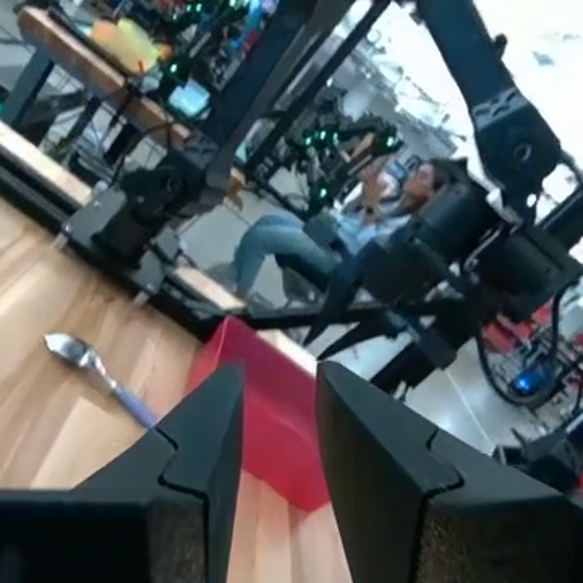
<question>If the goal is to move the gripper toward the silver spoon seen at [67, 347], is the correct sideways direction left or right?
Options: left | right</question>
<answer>left</answer>
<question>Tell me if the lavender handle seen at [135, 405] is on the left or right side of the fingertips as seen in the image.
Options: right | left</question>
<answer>left</answer>
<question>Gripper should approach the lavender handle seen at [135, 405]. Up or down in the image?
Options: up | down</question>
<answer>down</answer>
